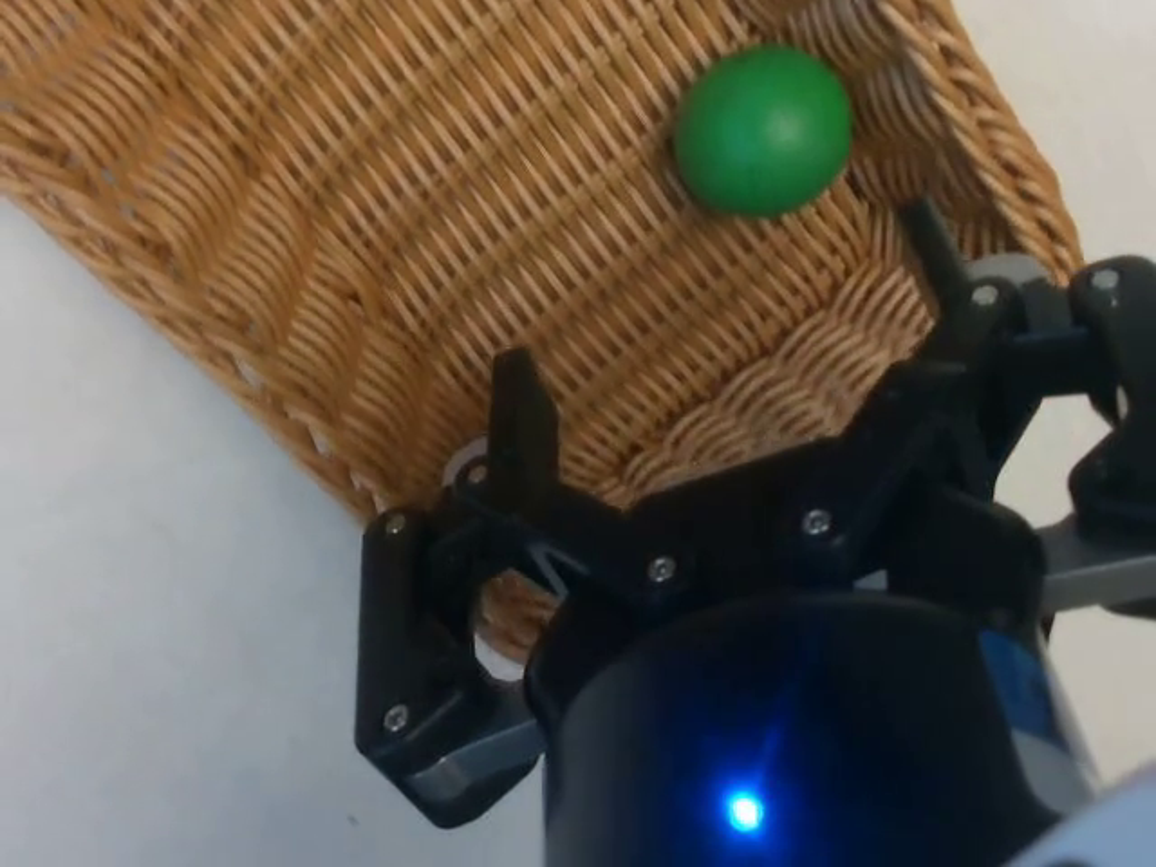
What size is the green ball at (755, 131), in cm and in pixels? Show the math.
True size ≈ 4.5 cm
Edges: (676, 131), (849, 131)
Size in pixels = 849 - 676 = 173 px
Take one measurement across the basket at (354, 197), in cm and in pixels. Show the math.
True size ≈ 24.5 cm
Edges: (80, 258), (1079, 258)
Size in pixels = 1079 - 80 = 999 px
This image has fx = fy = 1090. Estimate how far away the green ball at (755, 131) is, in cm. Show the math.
Distance from the camera = focal length · true size / size in pixels = 1090 · 4.5 / 173 = 28.4 cm
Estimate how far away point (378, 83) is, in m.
0.29
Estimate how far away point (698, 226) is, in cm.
32.2
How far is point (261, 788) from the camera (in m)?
0.41
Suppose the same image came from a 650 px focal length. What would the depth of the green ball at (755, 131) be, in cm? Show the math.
Distance from the camera = focal length · true size / size in pixels = 650 · 4.5 / 173 = 16.9 cm
